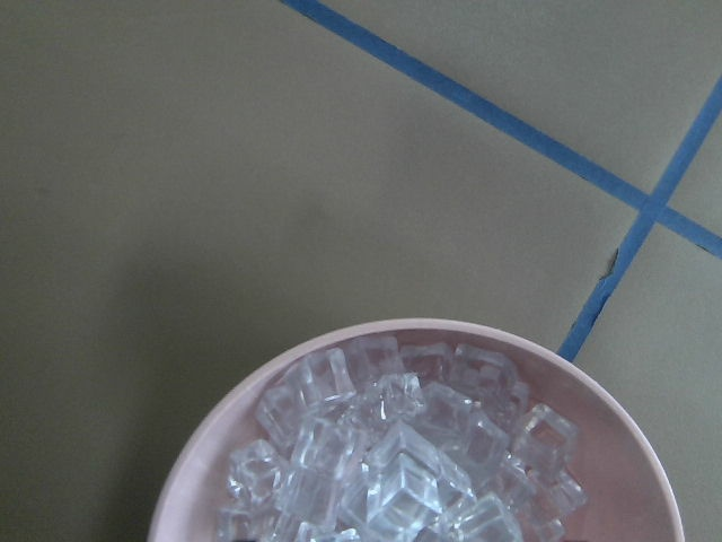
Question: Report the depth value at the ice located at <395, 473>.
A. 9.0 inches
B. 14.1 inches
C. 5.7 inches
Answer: A

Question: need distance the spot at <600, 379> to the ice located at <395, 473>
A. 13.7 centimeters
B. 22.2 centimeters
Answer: A

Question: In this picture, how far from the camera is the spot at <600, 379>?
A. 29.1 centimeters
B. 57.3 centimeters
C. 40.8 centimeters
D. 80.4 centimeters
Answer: A

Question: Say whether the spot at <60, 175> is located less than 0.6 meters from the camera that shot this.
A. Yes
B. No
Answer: A

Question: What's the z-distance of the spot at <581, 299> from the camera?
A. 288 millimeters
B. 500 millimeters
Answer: A

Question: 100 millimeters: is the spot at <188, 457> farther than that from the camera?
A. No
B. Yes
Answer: B

